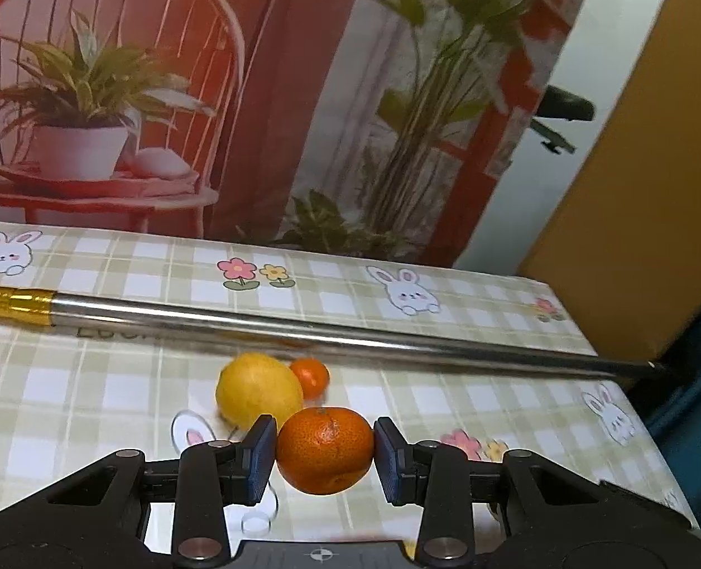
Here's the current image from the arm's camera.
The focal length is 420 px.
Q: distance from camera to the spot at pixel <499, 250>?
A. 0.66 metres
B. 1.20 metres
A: B.
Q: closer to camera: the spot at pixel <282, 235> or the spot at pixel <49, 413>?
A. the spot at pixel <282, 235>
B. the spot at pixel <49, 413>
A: B.
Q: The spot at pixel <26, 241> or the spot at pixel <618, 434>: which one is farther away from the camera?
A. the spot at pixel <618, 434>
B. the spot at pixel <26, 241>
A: A.
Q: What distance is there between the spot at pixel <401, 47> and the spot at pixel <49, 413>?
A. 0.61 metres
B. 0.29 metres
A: A.
